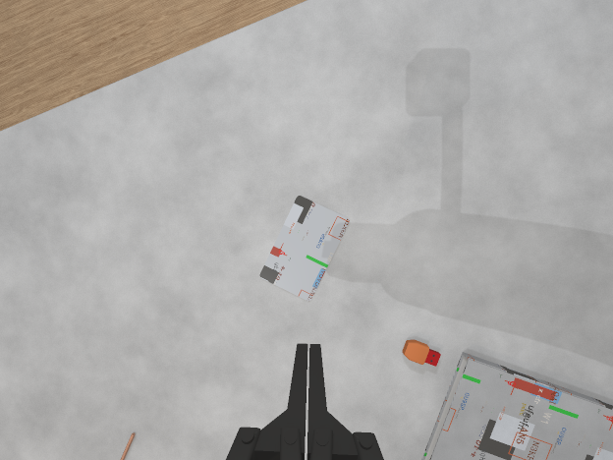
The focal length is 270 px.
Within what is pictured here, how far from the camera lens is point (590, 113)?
0.230 m

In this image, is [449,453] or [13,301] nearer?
[449,453]

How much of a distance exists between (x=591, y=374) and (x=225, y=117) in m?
0.406

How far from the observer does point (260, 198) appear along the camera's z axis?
249 mm

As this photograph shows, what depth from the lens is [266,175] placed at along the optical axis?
247 millimetres

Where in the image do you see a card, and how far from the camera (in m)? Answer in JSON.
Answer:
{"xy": [304, 248], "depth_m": 0.248}

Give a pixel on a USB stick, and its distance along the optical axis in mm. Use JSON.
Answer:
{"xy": [420, 353], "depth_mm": 238}

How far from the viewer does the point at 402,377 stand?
0.249 meters

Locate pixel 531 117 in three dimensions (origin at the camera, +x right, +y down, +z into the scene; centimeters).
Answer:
(19.7, -9.9, 23.3)

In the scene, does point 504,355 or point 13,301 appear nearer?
point 504,355

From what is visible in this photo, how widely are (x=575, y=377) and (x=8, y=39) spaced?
159.2cm

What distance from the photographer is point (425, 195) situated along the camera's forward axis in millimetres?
240

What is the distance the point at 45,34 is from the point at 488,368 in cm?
143.0

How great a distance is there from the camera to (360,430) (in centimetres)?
25.3

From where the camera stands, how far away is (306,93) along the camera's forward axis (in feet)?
0.794

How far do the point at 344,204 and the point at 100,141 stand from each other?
242 mm

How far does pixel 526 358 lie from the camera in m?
0.242

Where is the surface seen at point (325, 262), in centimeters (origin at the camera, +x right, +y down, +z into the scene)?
(1.8, 3.0, 24.7)

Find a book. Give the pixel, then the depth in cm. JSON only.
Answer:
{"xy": [520, 421], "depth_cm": 23.4}

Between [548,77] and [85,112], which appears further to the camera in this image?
[85,112]
